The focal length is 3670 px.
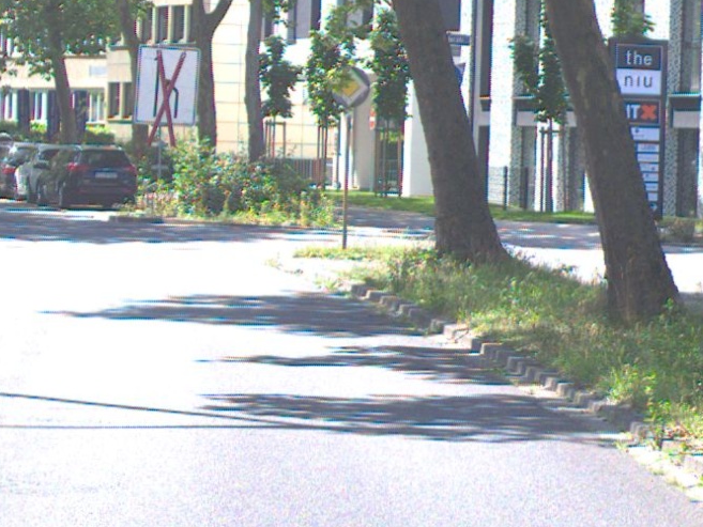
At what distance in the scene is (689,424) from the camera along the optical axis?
18855 millimetres

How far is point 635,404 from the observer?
21882 millimetres

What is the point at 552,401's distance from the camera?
23.3m

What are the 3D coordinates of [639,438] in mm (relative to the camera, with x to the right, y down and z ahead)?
(1573, 954, 20047)

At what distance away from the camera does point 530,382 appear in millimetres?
25149

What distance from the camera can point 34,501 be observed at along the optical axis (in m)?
16.0

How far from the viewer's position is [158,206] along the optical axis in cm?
7539

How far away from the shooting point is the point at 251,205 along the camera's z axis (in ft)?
239

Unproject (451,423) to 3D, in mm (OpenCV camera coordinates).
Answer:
(577, 923, 21275)

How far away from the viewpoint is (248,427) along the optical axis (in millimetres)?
20327

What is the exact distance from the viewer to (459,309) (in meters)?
35.2
